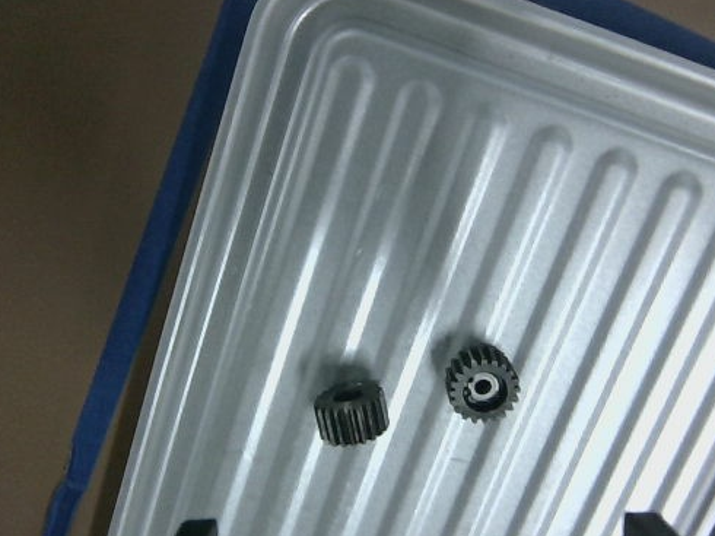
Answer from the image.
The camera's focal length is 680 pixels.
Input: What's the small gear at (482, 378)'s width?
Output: 0.8 inches
